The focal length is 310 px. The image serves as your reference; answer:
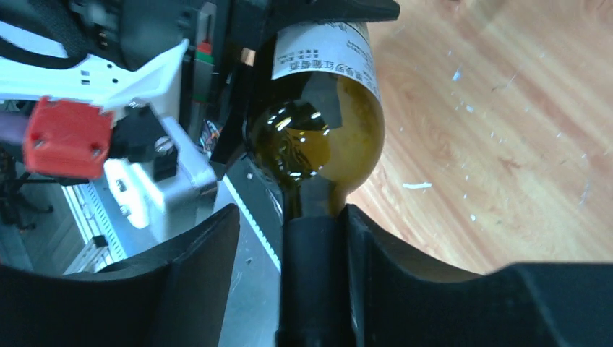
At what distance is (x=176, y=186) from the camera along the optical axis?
0.349 ft

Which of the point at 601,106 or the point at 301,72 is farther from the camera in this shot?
the point at 601,106

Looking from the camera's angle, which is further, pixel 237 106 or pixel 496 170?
pixel 496 170

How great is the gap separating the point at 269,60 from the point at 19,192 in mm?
3536

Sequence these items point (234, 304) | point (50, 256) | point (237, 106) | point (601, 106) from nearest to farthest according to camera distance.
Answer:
point (237, 106) → point (601, 106) → point (234, 304) → point (50, 256)

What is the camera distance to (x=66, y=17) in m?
0.142

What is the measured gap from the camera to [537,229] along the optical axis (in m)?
0.327

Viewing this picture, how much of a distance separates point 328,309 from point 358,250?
0.87 inches

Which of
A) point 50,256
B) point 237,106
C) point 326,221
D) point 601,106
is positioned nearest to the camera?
point 326,221

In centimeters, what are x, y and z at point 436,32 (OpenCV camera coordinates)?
(15.9, -16.6, 36.9)

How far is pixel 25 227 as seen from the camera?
270.5 centimetres

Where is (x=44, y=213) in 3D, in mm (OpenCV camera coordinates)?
(-2146, 349, 2545)

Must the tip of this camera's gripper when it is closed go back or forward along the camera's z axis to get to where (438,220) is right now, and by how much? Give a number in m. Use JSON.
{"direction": "forward", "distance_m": 0.225}

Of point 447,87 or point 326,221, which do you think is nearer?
point 326,221

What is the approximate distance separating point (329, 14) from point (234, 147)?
92mm

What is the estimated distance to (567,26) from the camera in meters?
0.311

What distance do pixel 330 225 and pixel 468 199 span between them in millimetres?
302

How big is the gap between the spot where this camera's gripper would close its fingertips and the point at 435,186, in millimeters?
280

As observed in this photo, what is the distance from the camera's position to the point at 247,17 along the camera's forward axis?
113 mm

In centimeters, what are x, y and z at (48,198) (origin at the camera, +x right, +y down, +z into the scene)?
(-208.7, 22.0, 251.1)

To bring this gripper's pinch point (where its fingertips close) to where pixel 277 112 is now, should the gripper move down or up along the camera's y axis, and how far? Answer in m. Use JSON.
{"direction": "up", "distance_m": 0.045}

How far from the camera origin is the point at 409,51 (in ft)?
1.261

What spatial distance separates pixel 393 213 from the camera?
400 mm

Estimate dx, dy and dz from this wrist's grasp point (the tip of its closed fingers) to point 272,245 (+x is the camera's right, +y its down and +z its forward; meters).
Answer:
(-0.043, 0.097, 0.339)

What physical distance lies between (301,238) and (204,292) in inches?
1.47

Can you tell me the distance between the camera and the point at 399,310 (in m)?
0.065

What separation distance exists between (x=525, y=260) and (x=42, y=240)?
3339mm
